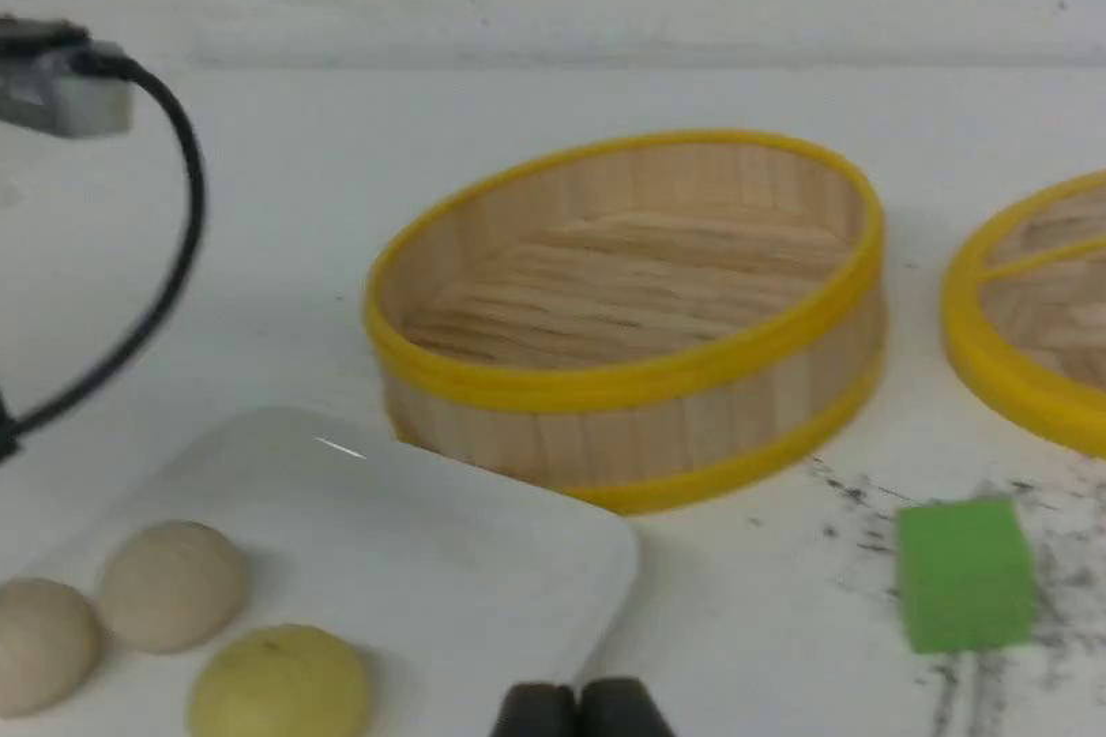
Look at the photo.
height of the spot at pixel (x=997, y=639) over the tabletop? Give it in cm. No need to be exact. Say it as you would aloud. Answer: zero centimetres
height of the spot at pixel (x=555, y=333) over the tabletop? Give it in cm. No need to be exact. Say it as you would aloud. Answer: three centimetres
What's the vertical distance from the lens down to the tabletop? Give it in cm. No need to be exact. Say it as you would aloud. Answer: twenty-nine centimetres
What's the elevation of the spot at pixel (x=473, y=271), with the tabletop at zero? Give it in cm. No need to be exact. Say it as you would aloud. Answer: three centimetres
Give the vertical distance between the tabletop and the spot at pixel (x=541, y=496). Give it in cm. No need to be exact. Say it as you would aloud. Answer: two centimetres
